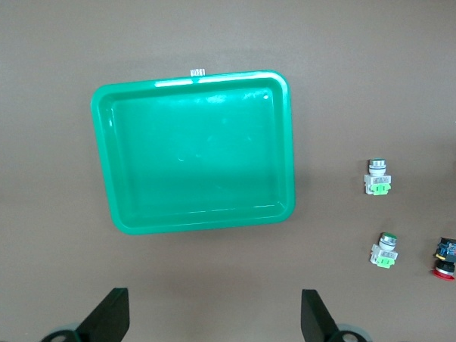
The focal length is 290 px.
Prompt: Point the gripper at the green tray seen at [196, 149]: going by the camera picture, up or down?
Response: up

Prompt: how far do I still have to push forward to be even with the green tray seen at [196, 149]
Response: 373mm

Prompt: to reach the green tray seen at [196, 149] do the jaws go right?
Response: no

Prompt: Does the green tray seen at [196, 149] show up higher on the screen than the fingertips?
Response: yes

